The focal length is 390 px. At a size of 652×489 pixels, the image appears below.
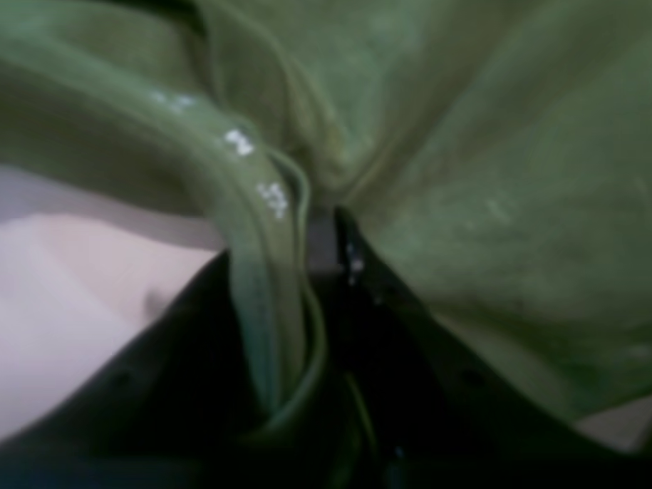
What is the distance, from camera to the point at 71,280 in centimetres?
13.5

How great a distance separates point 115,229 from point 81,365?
0.173ft

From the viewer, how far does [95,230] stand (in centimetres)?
13.5

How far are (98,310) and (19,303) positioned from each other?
1.06 inches

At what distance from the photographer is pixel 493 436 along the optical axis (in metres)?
0.05

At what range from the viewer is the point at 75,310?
13.6cm

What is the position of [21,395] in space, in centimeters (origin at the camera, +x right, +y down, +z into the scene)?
(-11.3, 5.6, 13.5)

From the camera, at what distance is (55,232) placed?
0.13 meters

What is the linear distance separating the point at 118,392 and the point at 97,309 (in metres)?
0.10

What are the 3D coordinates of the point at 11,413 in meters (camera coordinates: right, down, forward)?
(-0.118, 0.063, 0.135)

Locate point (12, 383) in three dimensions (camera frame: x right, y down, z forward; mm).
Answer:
(-116, 51, 134)

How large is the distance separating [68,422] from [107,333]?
10.1 cm

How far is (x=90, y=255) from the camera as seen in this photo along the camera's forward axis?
0.14 meters

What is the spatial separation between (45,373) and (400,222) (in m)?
0.14

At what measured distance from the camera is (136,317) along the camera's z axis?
0.14 m

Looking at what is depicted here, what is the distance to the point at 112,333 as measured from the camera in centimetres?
13.9

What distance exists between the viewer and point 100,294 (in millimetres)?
138
